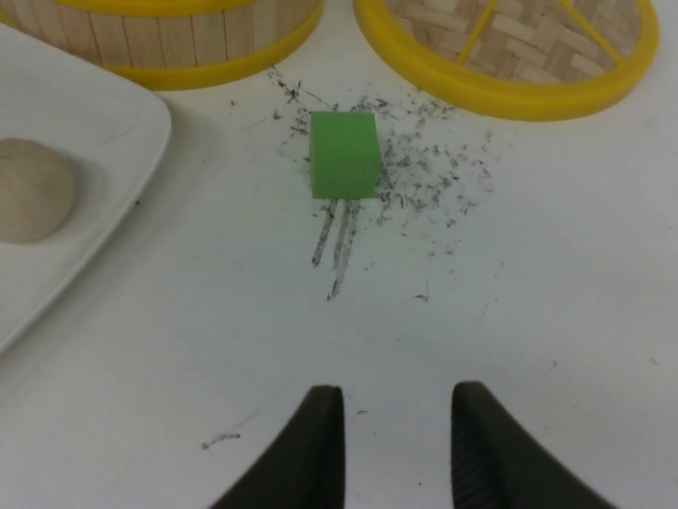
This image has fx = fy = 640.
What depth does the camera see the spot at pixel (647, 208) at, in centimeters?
Approximately 37.7 centimeters.
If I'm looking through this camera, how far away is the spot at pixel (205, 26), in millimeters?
Approximately 366 millimeters.
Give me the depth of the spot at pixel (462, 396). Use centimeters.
Approximately 10.8 centimeters.
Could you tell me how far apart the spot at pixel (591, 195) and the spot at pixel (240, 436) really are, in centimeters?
Approximately 24.6 centimeters.
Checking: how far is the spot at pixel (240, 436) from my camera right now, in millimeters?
Approximately 282 millimeters.
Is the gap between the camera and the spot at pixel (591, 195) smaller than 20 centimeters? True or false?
False.
